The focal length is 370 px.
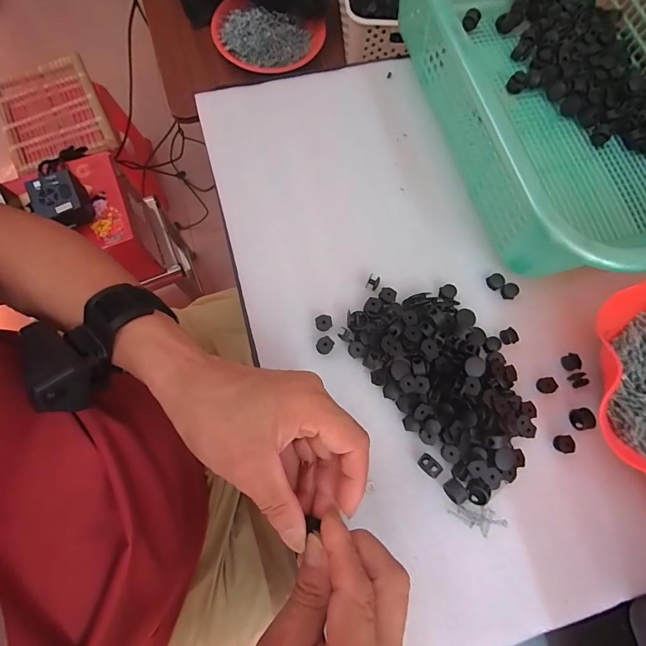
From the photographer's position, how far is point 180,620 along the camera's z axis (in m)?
0.365

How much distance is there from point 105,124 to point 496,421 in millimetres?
1082

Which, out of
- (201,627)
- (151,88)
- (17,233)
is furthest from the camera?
(151,88)

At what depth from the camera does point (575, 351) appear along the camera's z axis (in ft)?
0.999

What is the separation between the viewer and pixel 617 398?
0.289 meters

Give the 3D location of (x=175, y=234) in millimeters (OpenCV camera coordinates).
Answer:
(-408, -244, 1014)

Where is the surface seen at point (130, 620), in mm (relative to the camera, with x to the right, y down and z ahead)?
(-140, 216, 266)

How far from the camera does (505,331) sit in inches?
12.17

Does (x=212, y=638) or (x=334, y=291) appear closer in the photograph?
(x=334, y=291)

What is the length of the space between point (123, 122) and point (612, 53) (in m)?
1.078

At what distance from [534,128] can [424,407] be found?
1.008 feet

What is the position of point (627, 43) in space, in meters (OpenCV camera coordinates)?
(0.331, -0.304, 0.398)

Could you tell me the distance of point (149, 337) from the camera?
234 millimetres

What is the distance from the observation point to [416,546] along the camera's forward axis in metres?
0.270

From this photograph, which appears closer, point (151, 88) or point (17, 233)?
point (17, 233)

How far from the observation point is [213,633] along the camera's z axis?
0.364 metres

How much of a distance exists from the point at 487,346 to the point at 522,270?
0.250ft

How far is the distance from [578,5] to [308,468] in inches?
22.35

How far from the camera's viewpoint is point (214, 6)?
65.5 cm

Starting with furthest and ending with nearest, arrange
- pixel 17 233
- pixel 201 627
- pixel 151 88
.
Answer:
pixel 151 88, pixel 201 627, pixel 17 233

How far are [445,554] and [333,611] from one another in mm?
126

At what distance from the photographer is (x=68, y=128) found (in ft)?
2.902

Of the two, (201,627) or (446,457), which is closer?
(446,457)
